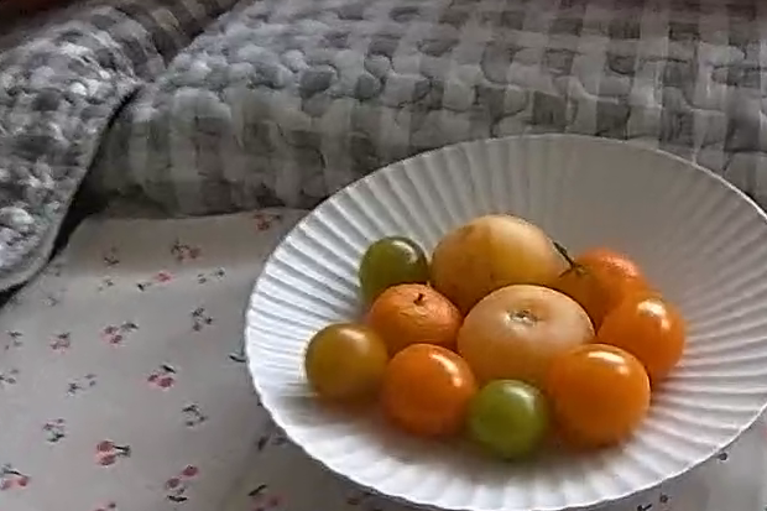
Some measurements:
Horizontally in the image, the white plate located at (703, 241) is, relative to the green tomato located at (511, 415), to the right.
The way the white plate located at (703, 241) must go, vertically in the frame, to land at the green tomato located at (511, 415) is down.
